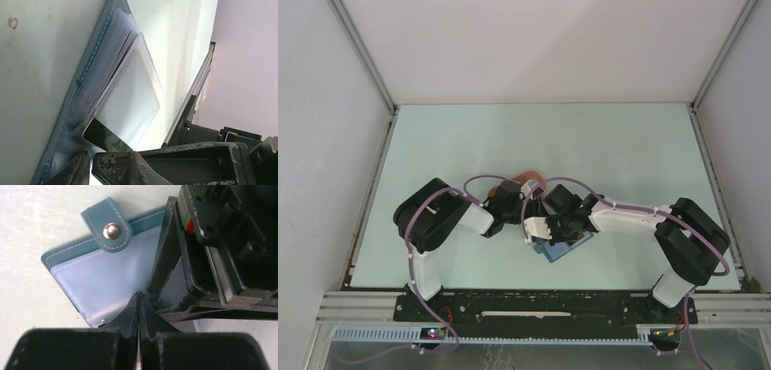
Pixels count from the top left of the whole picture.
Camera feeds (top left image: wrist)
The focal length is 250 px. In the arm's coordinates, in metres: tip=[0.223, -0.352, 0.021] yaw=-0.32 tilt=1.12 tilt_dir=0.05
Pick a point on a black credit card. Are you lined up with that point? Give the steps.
Black credit card: pixel (105, 137)
Where the gripper would land if lowered vertically: (107, 155)
Offset right in the image ≈ 0.006 m
Offset up in the image ≈ 0.007 m
Image right, in the arm's axes = (cos(yaw), sin(yaw)) = (cos(-0.32), sin(-0.32)) = (0.949, -0.315)
Image up, in the arm's axes = (-sin(yaw), cos(yaw)) = (0.315, 0.949)
Move = offset right × image right + offset up × image up = 0.006 × (0.949, -0.315) + 0.007 × (0.315, 0.949) = (0.008, 0.005) m
Goal = tip + move = (0.223, -0.352) + (0.008, 0.005) = (0.231, -0.347) m
Distance to move = √(0.008² + 0.005²) = 0.009 m
Lined up (within 0.02 m)? 0.009 < 0.02, so yes
